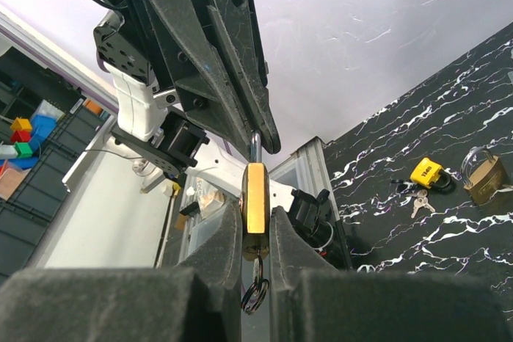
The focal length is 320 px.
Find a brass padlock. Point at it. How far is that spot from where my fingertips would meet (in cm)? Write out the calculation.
Where the fingertips would meet: at (245, 206), depth ≈ 14.9 cm
Brass padlock: at (483, 182), depth ≈ 47.3 cm
Forward = object depth − fingertip depth = 47.3 − 14.9 = 32.4 cm
Right of the fingertips ≈ 33.9 cm
Down from the fingertips ≈ 0.2 cm
Straight-line distance = √(forward² + right² + down²) = √(32.4² + 33.9² + 0.2²) = 46.9 cm
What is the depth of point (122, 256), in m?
2.453
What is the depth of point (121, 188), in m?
2.795
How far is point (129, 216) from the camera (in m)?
2.711
